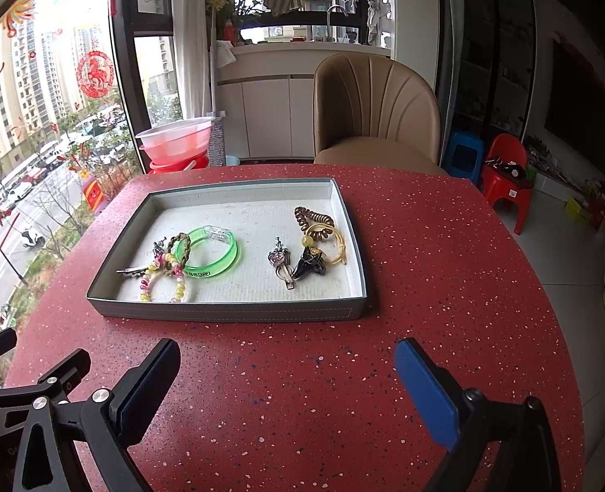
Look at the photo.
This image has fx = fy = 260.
Input: Depth reading at the red table located at column 335, row 400, in meters? Tell me briefly.
Output: Looks like 0.174m.
Input: How much is the distance from the black charm located at column 312, row 265 to the point at column 377, row 236, in meters? Tell me briefly.
Output: roughly 0.112m
Input: Pick the nearer of the shallow grey tray located at column 227, row 313 and the point at column 481, row 125. Tell me briefly.
Output: The shallow grey tray located at column 227, row 313, I think.
Input: Report the depth value at the point at column 296, row 283. [meters] Tell me briefly.
Output: 0.260m from the camera.
Input: camera to the tan chair located at column 376, row 114 distance pls
[meters] Tell me briefly.
Output: It's 0.962m away.
